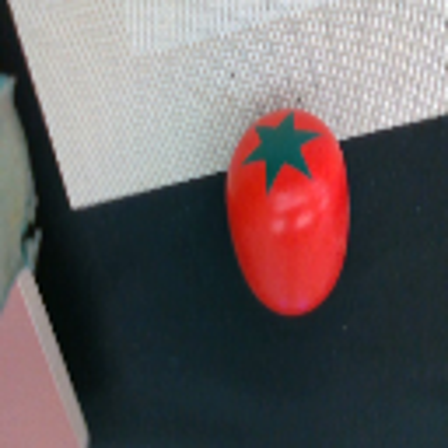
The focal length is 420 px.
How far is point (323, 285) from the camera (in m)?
0.174
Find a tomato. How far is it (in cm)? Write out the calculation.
Location: (288, 211)
Edges: (229, 211), (348, 211)
Apparent size = 348 - 229 = 119 px
True size ≈ 4.7 cm
Distance = focal length · true size / apparent size = 420 · 4.7 / 119 = 16.6 cm
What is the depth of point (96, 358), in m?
0.239
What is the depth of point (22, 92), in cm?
18.9
